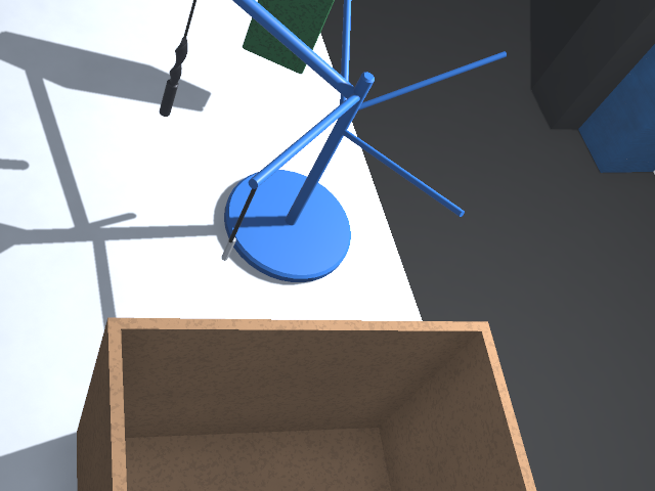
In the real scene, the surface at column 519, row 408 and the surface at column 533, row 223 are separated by 51.9 centimetres, point to point.
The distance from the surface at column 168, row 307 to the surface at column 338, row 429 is 20.8 centimetres.
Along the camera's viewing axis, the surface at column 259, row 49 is 92.8 centimetres out.
